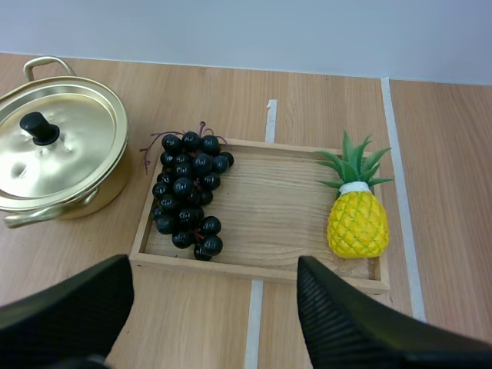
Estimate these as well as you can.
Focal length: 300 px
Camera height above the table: 13 inches
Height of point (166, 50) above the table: 1 inch
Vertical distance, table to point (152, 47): 1 inch
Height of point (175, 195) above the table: 2 inches
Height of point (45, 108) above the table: 3 inches
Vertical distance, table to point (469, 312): 0 inches
